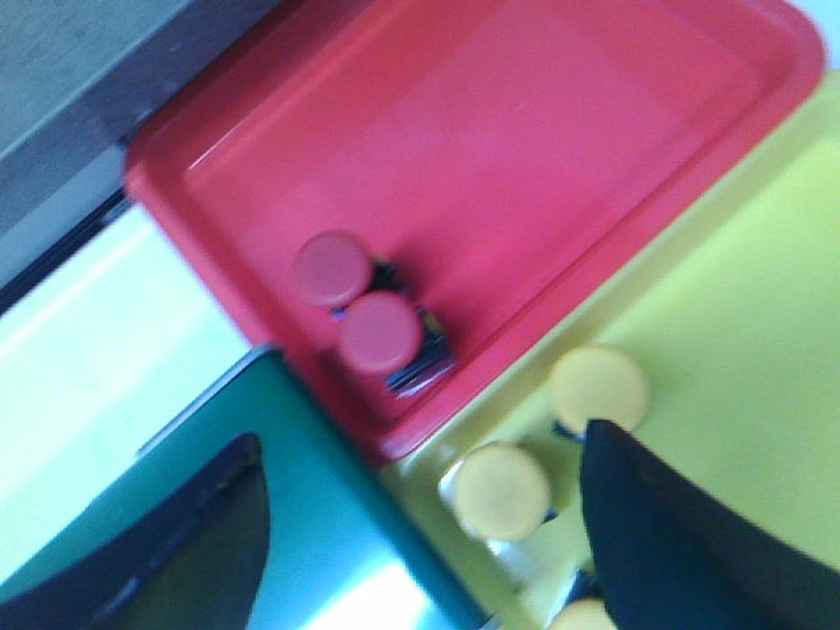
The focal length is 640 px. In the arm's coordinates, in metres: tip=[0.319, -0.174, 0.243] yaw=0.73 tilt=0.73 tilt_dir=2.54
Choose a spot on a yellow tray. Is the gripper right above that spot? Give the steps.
Yellow tray: at (747, 315)
Spot straight below the gripper: (514, 507)
Gap right in the image ≈ 0.113 m
Gap up in the image ≈ 0.091 m
Image right, in the arm's axes = (cos(yaw), sin(yaw)) = (cos(0.73), sin(0.73)) = (0.745, 0.667)
Image up, in the arm's axes = (-sin(yaw), cos(yaw)) = (-0.667, 0.745)
Move = gap right × image right + gap up × image up = 0.113 × (0.745, 0.667) + 0.091 × (-0.667, 0.745) = (0.023, 0.143) m
New position = tip + move = (0.319, -0.174) + (0.023, 0.143) = (0.342, -0.031) m
Length of the move = √(0.023² + 0.143²) = 0.145 m
Lined up (within 0.02 m)? 0.145 ≥ 0.02, so no
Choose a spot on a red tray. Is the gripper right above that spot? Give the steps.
Red tray: at (551, 145)
Spot straight below the gripper: (514, 507)
Gap right in the image ≈ 0.029 m
Gap up in the image ≈ 0.196 m
Image right, in the arm's axes = (cos(yaw), sin(yaw)) = (cos(0.73), sin(0.73)) = (0.745, 0.667)
Image up, in the arm's axes = (-sin(yaw), cos(yaw)) = (-0.667, 0.745)
Move = gap right × image right + gap up × image up = 0.029 × (0.745, 0.667) + 0.196 × (-0.667, 0.745) = (-0.109, 0.165) m
New position = tip + move = (0.319, -0.174) + (-0.109, 0.165) = (0.210, -0.009) m
Length of the move = √((-0.109)² + 0.165²) = 0.198 m
Lined up (within 0.02 m)? 0.198 ≥ 0.02, so no
